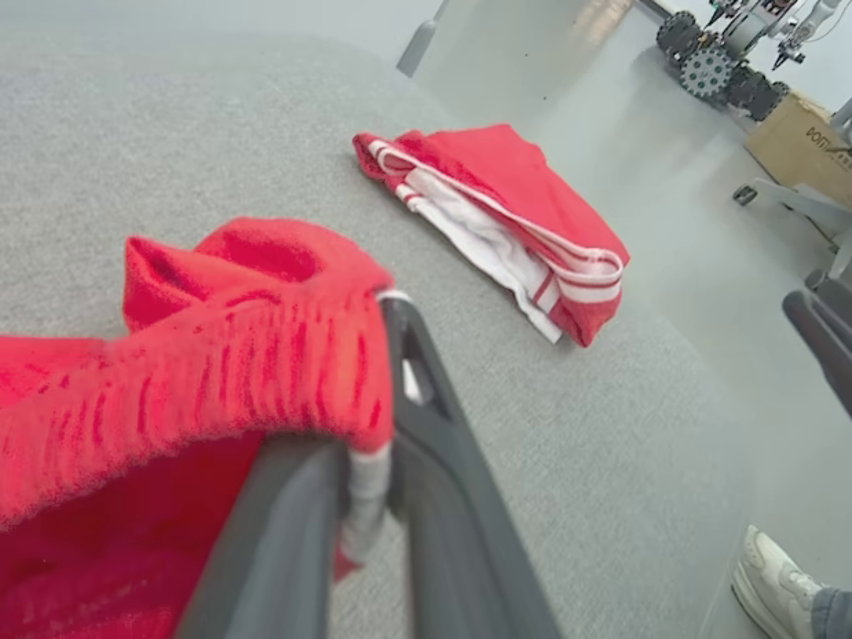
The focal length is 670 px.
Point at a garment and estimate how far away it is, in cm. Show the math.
Pixel: (472, 178)
Opposite edges: (421, 133), (615, 309)
Span in pixels = √((615 - 421)² + (309 - 133)²) = 262 px
True span ≈ 16.0 cm
Distance from the camera = focal length · true span / span in pixels = 670 · 16.0 / 262 = 40.9 cm
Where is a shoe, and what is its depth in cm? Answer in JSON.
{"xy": [771, 584], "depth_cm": 81.7}
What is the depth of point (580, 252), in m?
0.38
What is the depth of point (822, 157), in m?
2.29
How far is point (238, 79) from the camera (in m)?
0.44
